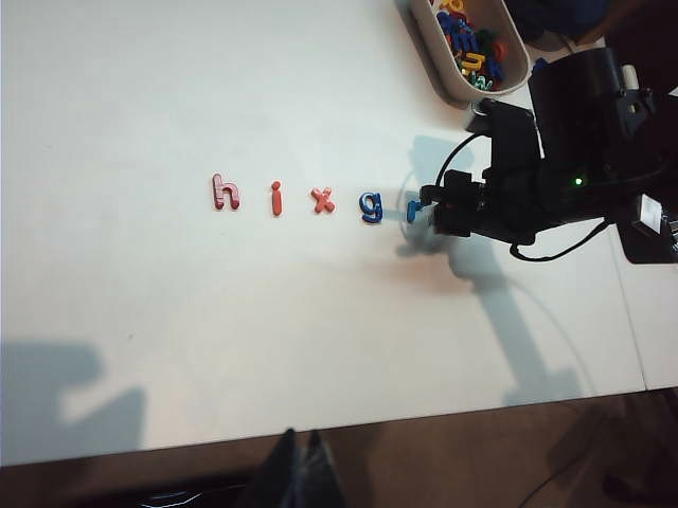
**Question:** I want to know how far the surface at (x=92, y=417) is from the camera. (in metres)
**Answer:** 0.347 m from the camera.

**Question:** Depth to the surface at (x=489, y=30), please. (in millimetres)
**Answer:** The surface at (x=489, y=30) sits about 602 mm away.

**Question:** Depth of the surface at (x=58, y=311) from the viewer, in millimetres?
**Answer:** It's about 356 mm away.

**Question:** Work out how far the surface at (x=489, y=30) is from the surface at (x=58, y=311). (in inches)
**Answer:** Around 22.1 in, point to point.

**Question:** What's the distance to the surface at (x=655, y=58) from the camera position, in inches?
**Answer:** Around 28.3 in.

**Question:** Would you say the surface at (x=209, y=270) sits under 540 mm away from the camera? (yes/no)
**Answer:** Yes.

